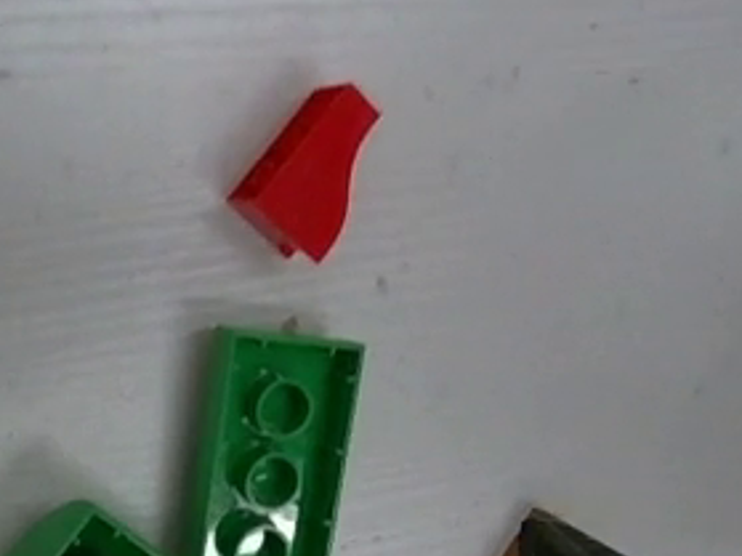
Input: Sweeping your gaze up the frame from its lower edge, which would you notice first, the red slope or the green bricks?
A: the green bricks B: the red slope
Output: A
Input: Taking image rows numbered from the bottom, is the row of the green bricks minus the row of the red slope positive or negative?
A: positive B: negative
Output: B
